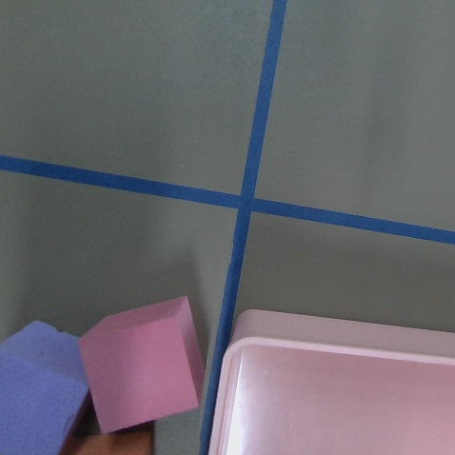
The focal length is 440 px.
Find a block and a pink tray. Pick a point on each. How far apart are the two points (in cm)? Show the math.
Block: pixel (142, 359), depth: about 26.4 cm
Pink tray: pixel (313, 385), depth: about 34.0 cm
Offset in the image plane: about 11.6 cm
Depth offset = 34.0 - 26.4 = 7.6 cm
Straight-line distance = sqrt(offset in the image plane^2 + depth offset^2) = sqrt(11.6^2 + 7.6^2) = 13.9 cm
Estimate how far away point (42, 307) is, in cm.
31.3
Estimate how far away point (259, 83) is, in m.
0.32
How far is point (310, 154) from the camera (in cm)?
33.1
